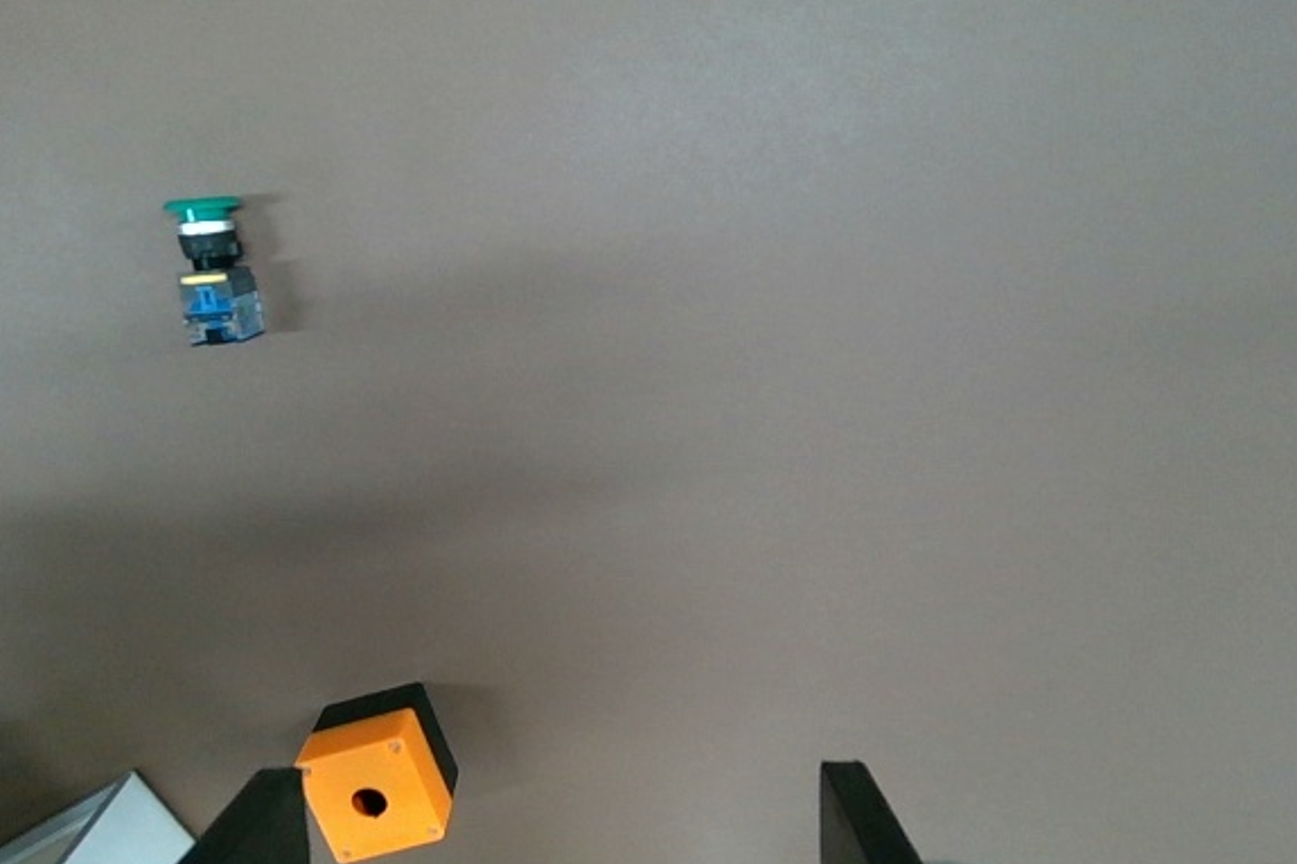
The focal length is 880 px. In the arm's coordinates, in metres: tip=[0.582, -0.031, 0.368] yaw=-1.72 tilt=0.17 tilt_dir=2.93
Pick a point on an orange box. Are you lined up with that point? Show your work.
Orange box: at (377, 761)
Spot straight below the gripper: (602, 381)
Gap right in the picture ≈ -0.139 m
Gap up in the picture ≈ -0.219 m
Picture right, in the arm's axes = (cos(yaw), sin(yaw)) = (cos(-1.72), sin(-1.72)) = (-0.149, -0.989)
Picture up, in the arm's axes = (-sin(yaw), cos(yaw)) = (0.989, -0.149)
Move = gap right × picture right + gap up × picture up = -0.139 × (-0.149, -0.989) + (-0.219) × (0.989, -0.149) = (-0.196, 0.170) m
Goal = tip + move = (0.582, -0.031) + (-0.196, 0.170) = (0.386, 0.139) m
Distance to move = √((-0.196)² + 0.170²) = 0.259 m
Lined up (within 0.02 m)? 0.259 ≥ 0.02, so no
